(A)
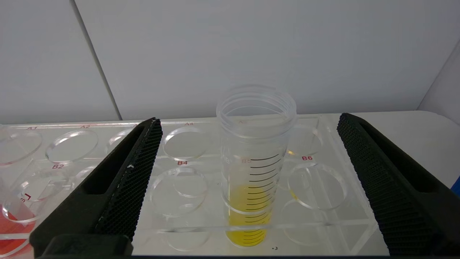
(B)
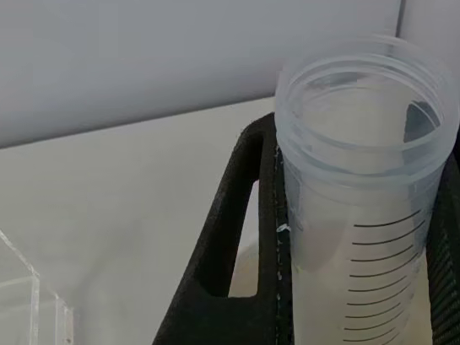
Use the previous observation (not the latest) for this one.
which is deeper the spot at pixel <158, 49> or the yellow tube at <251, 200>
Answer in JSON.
{"answer": "spot at pixel <158, 49>"}
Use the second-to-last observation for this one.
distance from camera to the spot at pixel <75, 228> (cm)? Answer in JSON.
{"answer_cm": 6.3}
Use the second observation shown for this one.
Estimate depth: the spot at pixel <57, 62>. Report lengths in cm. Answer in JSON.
{"answer_cm": 28.4}
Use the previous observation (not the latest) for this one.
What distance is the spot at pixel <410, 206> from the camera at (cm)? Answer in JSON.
{"answer_cm": 7.2}
